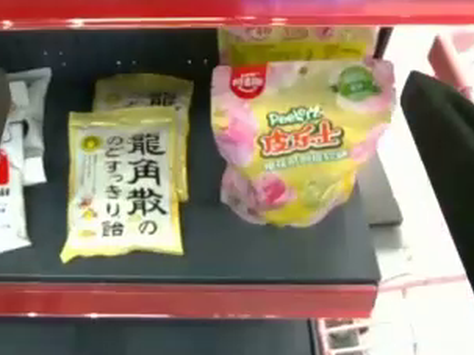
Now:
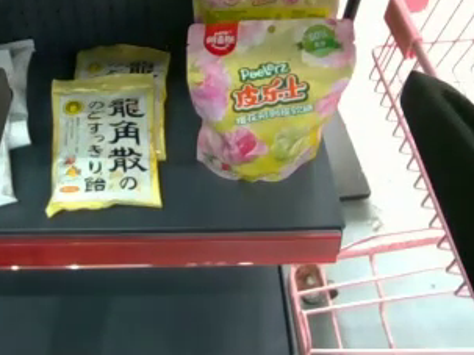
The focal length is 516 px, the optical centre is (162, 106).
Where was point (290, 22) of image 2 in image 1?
[324, 63]
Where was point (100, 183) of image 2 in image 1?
[118, 228]
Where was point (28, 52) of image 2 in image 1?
[45, 81]
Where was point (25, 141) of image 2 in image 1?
[40, 179]
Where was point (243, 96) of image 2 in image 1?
[271, 141]
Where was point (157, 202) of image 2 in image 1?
[178, 249]
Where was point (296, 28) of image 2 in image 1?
[331, 70]
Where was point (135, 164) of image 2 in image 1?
[155, 207]
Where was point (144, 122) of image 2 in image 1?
[165, 160]
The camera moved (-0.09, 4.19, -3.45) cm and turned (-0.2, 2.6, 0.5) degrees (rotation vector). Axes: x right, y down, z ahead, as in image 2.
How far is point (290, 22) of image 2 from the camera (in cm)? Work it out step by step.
Match in image 1: (324, 63)
Lens distortion: small
With the camera's turn undone = (324, 63) rotated by (0.2, -2.6, -0.5) degrees = (298, 60)
Shift in y = 60 − 22 = 38 px
Pixels from centre = 60 − 106 = -46 px
Depth = (focal length × move down − pixels from centre × move ahead) ÷ shift = (516 × 4.19 − (-46) × (-3.45)) ÷ 38 = (2162.04 − 158.7) ÷ 38 = 2003.34 ÷ 38 = 52.7 cm
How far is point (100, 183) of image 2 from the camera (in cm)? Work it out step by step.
Match in image 1: (118, 228)
Lens distortion: small
With the camera's turn undone = (118, 228) rotated by (0.2, -2.6, -0.5) degrees = (95, 227)
Shift in y = 227 − 183 = 44 px
Pixels from centre = 227 − 106 = 121 px
Depth = (focal length × move down − pixels from centre × move ahead) ÷ shift = (516 × 4.19 − 121 × (-3.45)) ÷ 44 = (2162.04 − (-417.45)) ÷ 44 = 2579.49 ÷ 44 = 58.6 cm
